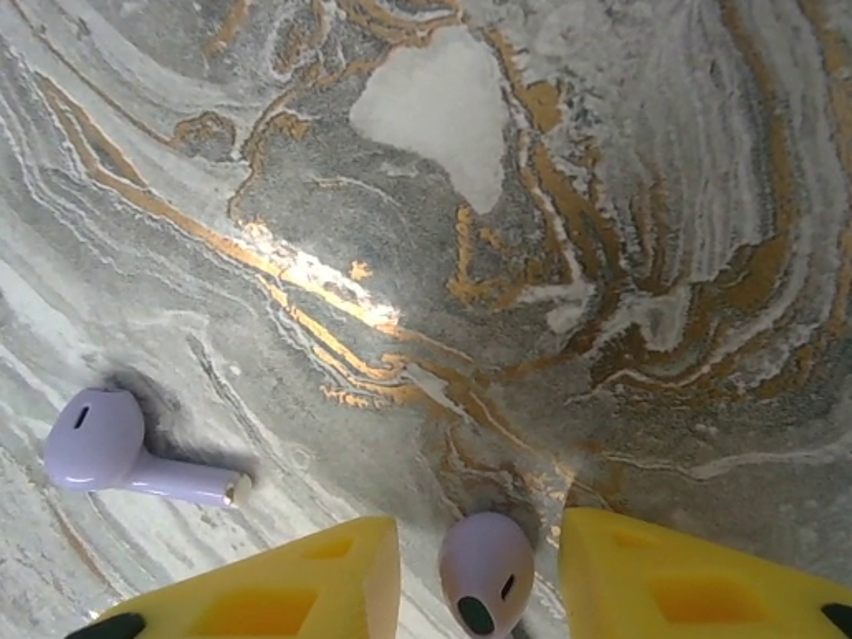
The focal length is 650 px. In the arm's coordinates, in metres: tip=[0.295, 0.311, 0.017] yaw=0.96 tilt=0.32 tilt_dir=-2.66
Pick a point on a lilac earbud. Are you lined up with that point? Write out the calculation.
Lilac earbud: at (488, 585)
Spot straight below the gripper: (481, 540)
Gap right in the image ≈ 0.004 m
Gap up in the image ≈ 0.001 m
Image right, in the arm's axes = (cos(yaw), sin(yaw)) = (cos(0.96), sin(0.96)) = (0.574, 0.819)
Image up, in the arm's axes = (-sin(yaw), cos(yaw)) = (-0.819, 0.574)
Move = gap right × image right + gap up × image up = 0.004 × (0.574, 0.819) + 0.001 × (-0.819, 0.574) = (0.001, 0.004) m
Target = tip + move = (0.295, 0.311) + (0.001, 0.004) = (0.296, 0.315) m
Distance to move = √(0.001² + 0.004²) = 0.004 m
Lined up (within 0.02 m)? 0.004 < 0.02, so yes
